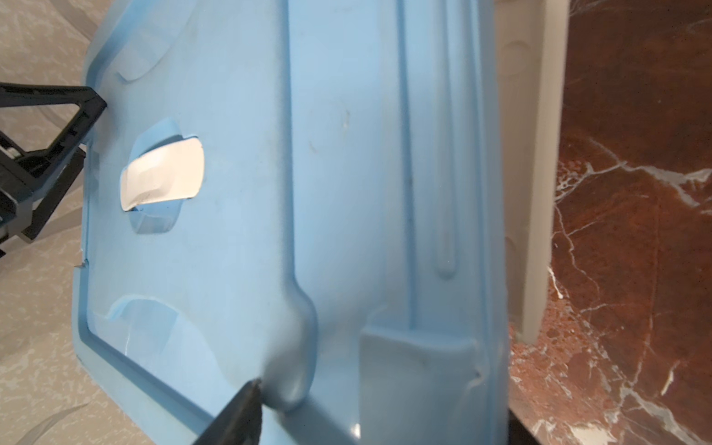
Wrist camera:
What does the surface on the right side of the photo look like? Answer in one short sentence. It is a reddish-brown, marble-like surface with pale veins.
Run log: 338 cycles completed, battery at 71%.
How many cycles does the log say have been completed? 338 cycles
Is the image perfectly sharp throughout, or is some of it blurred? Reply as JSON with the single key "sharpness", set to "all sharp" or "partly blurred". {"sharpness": "partly blurred"}
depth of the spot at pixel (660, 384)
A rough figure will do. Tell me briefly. About 17 cm.
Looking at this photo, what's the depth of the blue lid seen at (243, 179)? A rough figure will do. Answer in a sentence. It's roughly 11 cm from the lens.
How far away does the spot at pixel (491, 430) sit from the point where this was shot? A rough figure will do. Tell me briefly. Close to 6 cm.
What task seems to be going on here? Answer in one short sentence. The gripper seems to be handling a large plastic lid or container part.
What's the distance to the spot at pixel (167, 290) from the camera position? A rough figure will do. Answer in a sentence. Its depth is about 15 cm.
